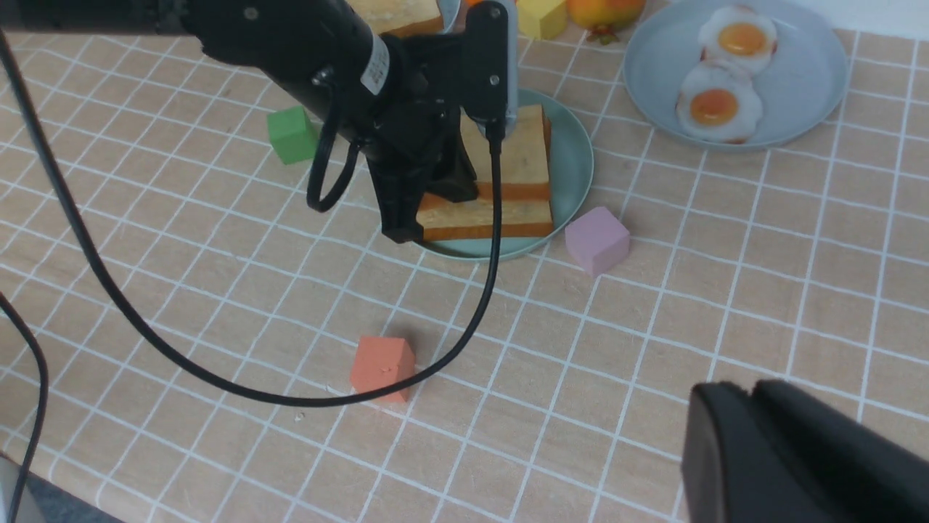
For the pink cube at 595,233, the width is 1.8 inches.
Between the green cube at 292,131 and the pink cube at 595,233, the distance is 11.5 inches.
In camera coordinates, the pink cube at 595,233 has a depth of 19.5 inches.
